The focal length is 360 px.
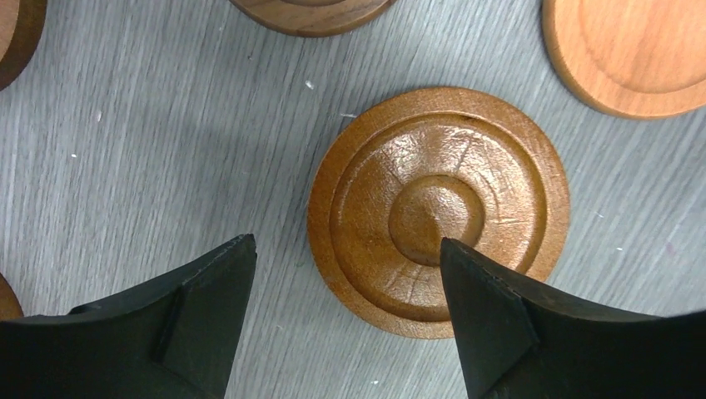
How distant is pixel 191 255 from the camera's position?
6.52 inches

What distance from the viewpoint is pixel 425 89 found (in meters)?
0.139

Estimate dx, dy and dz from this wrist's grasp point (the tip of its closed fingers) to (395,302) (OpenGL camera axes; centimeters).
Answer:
(2.2, -2.7, -1.1)

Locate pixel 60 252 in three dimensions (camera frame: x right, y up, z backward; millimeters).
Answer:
(-136, -24, -166)

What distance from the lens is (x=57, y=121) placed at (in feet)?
0.499

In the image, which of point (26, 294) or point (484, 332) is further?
point (26, 294)

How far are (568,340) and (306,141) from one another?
119 millimetres

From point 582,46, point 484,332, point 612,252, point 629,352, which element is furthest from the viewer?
point 612,252

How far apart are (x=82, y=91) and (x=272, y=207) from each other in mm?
93

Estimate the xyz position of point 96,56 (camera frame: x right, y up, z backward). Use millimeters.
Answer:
(-105, 60, -146)

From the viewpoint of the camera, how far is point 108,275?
0.168 metres

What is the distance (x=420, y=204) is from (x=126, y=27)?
0.458 ft

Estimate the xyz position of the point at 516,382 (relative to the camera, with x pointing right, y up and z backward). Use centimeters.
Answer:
(3.7, -4.1, -8.1)

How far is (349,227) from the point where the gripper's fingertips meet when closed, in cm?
0.8

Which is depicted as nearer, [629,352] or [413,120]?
[629,352]

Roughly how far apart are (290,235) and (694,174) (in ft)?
0.590

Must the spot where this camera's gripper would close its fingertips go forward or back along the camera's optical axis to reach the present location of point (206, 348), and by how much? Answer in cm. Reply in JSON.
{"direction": "back", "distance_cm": 4.9}

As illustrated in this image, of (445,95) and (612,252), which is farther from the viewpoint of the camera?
(612,252)

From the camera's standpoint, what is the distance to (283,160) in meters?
0.155

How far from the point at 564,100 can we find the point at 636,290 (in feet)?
0.321

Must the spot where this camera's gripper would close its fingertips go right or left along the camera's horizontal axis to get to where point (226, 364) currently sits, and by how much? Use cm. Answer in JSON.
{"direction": "left", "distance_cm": 3.9}

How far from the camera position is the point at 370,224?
154mm

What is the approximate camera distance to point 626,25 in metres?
0.137

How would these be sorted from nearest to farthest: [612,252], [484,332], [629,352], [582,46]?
[629,352], [484,332], [582,46], [612,252]

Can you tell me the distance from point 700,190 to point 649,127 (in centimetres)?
3.9

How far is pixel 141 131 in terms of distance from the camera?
6.02 inches

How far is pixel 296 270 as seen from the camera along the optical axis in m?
0.167
